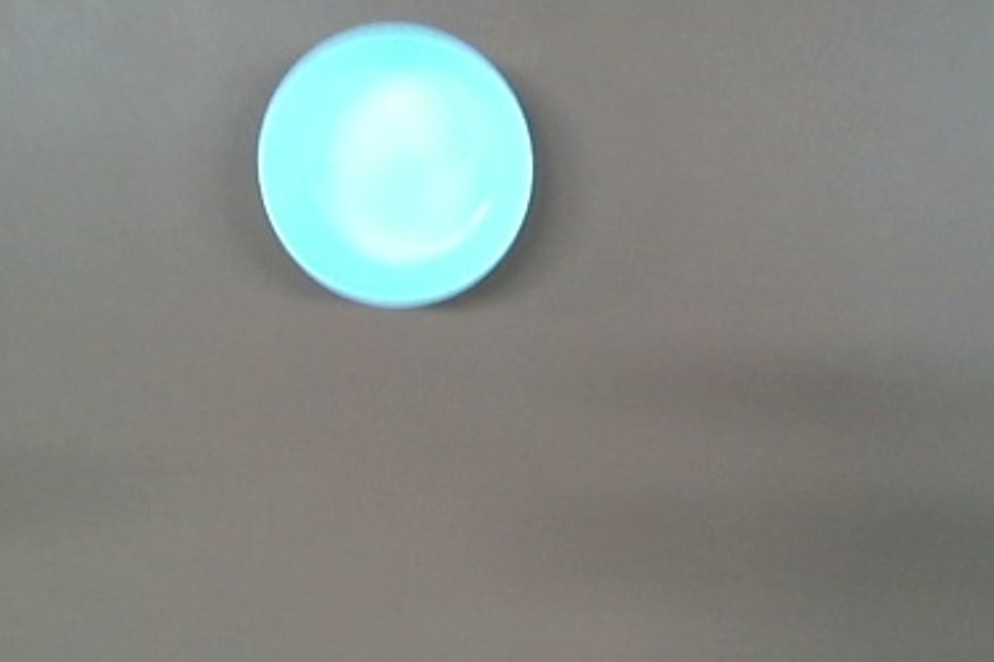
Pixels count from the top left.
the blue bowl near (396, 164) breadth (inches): 4.9
